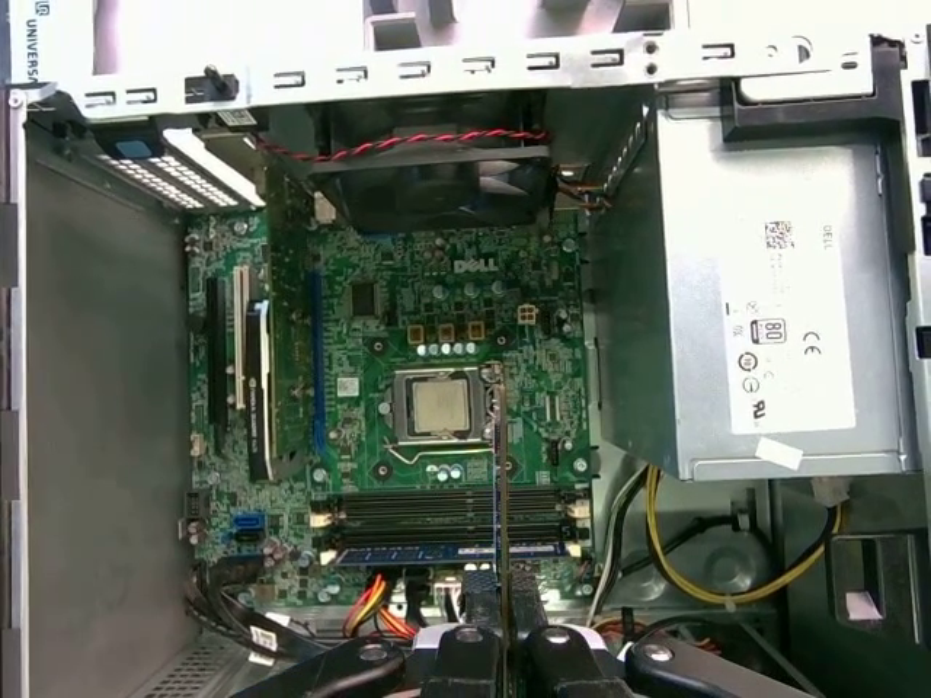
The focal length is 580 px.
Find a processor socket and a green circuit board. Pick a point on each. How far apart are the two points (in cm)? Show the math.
Processor socket: at (438, 403), depth ≈ 34.3 cm
Green circuit board: at (425, 304), depth ≈ 35.0 cm
Difference in the image plane ≈ 6.0 cm
Depth difference = 35.0 − 34.3 = 0.7 cm
Total distance = √(difference in the image plane² + depth difference²) = √(6.0² + 0.7²) = 6.0 cm
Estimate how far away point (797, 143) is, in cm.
20.4
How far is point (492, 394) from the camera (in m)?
0.342
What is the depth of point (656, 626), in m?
0.282
